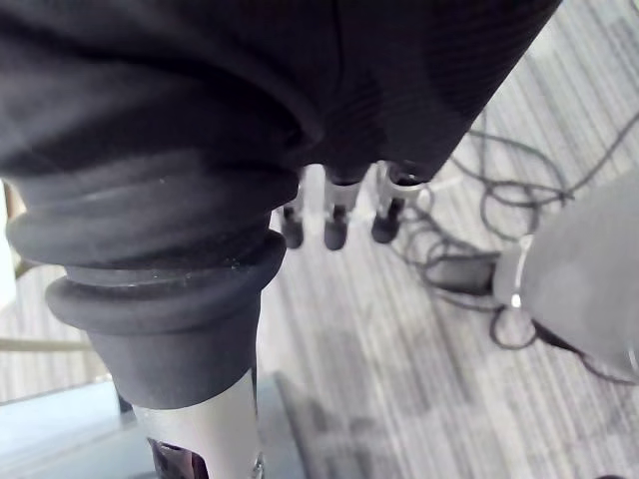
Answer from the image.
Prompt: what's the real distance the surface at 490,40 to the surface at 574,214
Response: 22.6 cm

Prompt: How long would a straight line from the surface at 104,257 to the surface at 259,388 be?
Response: 64.3 cm

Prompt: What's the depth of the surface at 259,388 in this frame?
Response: 62.1 cm

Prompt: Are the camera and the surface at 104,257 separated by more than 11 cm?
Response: no

